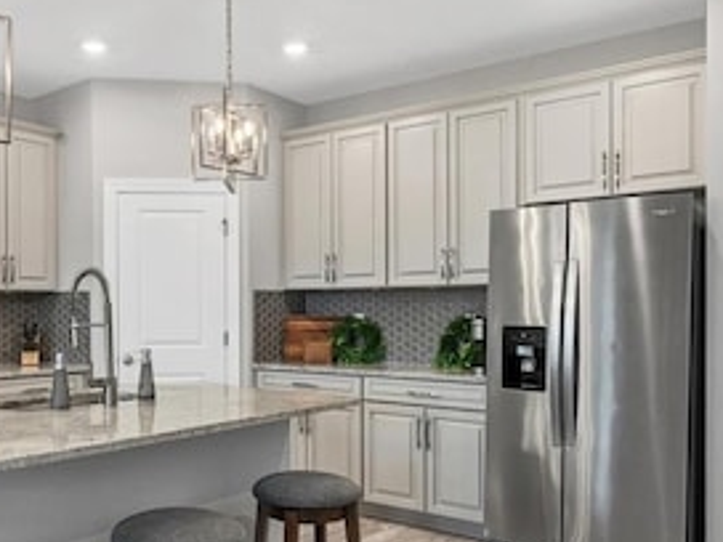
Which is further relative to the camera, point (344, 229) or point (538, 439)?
point (344, 229)

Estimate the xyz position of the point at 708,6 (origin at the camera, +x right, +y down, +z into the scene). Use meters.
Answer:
(1.47, -1.13, 3.72)

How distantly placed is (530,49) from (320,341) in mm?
2182

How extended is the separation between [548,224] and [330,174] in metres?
1.78

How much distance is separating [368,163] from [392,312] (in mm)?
1022

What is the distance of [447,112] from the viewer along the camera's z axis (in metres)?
4.88

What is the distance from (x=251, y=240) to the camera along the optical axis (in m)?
5.18

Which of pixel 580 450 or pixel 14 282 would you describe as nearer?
pixel 580 450

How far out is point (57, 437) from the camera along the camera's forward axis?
2.02 metres

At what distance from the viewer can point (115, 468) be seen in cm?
253

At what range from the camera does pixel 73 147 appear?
5.08 metres

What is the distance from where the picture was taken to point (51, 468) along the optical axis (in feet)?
7.62

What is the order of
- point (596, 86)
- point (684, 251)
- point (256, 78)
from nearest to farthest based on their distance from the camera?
point (684, 251)
point (596, 86)
point (256, 78)

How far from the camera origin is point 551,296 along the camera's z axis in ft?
13.0

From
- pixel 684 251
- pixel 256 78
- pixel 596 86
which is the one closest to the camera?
pixel 684 251

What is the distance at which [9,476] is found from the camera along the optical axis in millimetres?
2194

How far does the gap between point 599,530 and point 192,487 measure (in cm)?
199

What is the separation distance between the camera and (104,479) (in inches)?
98.0

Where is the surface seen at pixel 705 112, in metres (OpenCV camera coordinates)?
(1.55, -0.71, 3.92)

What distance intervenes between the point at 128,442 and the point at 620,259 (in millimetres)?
2545

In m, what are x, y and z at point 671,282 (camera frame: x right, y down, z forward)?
(1.32, 0.06, 3.65)

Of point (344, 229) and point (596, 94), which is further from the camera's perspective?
point (344, 229)

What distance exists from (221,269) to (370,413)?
1.33m
